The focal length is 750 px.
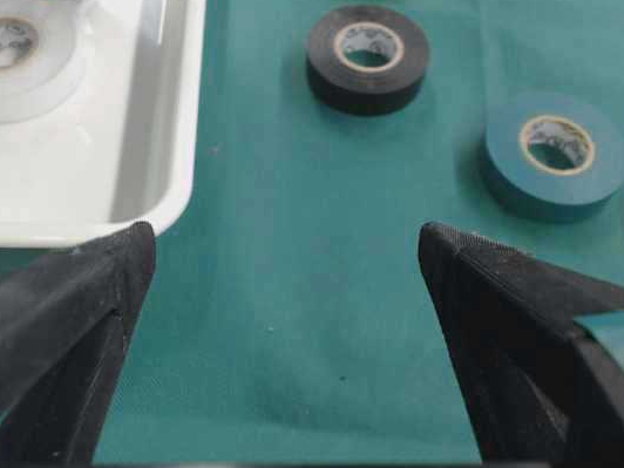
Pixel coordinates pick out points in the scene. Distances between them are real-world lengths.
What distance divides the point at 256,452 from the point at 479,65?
252 millimetres

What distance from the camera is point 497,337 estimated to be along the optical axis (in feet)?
0.421

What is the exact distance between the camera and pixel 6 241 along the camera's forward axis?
30.1 cm

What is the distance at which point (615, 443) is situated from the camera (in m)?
0.093

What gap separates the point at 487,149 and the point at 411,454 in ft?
0.510

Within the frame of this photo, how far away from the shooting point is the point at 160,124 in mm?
384

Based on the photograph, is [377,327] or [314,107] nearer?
[377,327]

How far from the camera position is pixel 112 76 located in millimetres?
410

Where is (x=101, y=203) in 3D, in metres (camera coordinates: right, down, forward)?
(-0.103, -0.015, 0.366)

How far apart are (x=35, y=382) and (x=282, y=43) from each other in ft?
1.154

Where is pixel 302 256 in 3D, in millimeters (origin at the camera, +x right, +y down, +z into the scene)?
(-4, 11, 356)

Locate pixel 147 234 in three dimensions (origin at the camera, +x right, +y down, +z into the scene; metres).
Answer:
(-0.035, 0.000, 0.158)

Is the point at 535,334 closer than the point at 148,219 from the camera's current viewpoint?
Yes

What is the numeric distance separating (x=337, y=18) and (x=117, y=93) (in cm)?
12.8

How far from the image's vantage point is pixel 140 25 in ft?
1.420

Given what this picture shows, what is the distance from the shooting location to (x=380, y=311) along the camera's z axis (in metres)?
0.344

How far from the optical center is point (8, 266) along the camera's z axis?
34.1 cm

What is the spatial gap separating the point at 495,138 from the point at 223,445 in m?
0.199

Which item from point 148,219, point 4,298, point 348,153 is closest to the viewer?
point 4,298

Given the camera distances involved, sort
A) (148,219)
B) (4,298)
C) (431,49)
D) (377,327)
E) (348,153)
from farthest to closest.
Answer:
(431,49) → (348,153) → (377,327) → (148,219) → (4,298)

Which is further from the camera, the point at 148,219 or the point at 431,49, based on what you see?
the point at 431,49

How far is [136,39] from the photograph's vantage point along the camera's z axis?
42.7 centimetres

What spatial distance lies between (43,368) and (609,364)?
0.074 meters
